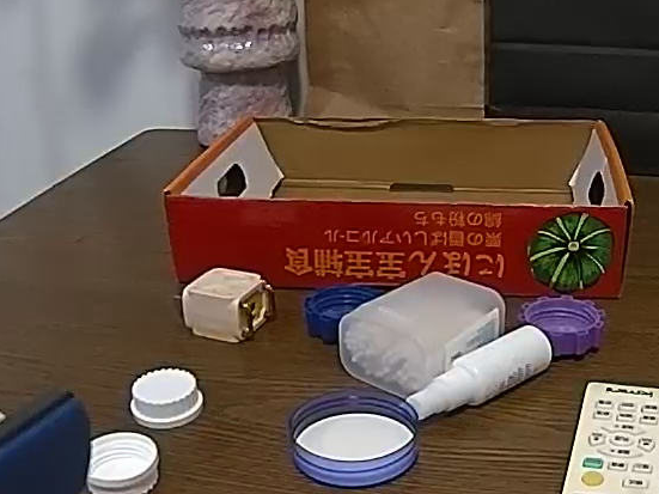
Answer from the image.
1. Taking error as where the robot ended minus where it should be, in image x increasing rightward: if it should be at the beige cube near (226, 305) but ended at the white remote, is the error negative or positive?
positive
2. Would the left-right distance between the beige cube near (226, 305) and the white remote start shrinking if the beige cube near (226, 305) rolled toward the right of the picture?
yes
